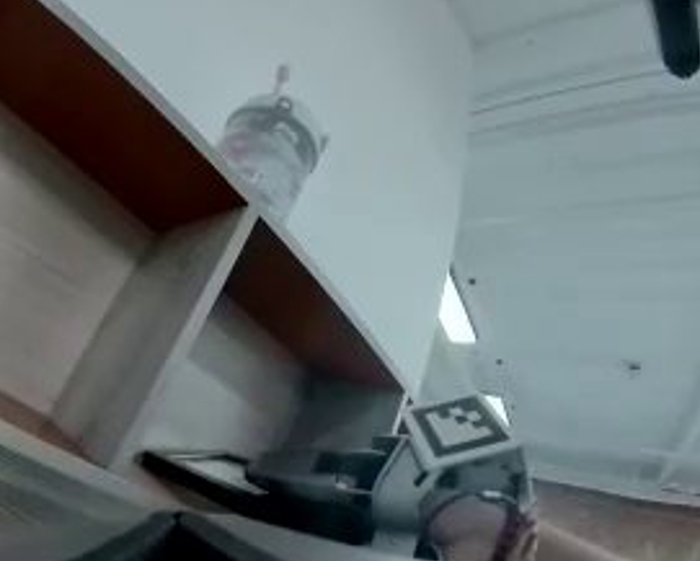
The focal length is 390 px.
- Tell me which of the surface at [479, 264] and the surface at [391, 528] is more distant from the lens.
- The surface at [479, 264].
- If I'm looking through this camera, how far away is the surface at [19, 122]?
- ~9.2 in.
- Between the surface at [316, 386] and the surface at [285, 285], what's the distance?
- ~8.9 in.
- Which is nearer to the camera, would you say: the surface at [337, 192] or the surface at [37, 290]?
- The surface at [37, 290].
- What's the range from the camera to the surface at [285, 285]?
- ~14.3 in.
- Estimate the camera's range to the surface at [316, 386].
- ~21.2 in.
